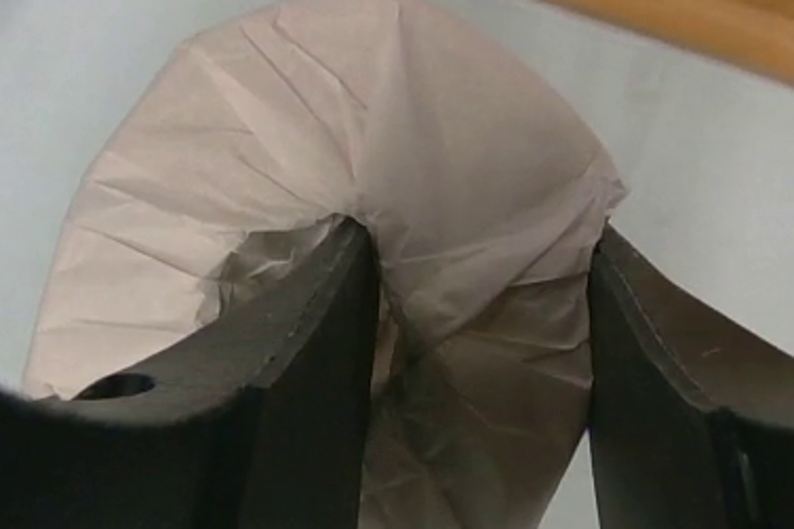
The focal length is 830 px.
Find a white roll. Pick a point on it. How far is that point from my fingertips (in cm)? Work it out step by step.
Where the fingertips would meet: pixel (477, 238), depth ≈ 14.9 cm
White roll: pixel (352, 140), depth ≈ 14.3 cm
Forward = object depth - fingertip depth = 14.3 - 14.9 = -0.6 cm
Right of the fingertips ≈ -2.1 cm
Down from the fingertips ≈ -1.8 cm
Distance = √(forward² + right² + down²) = √((-0.6)² + (-2.1)² + (-1.8)²) = 2.8 cm
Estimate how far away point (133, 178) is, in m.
0.143
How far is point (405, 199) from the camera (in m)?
0.140
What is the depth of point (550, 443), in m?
0.132
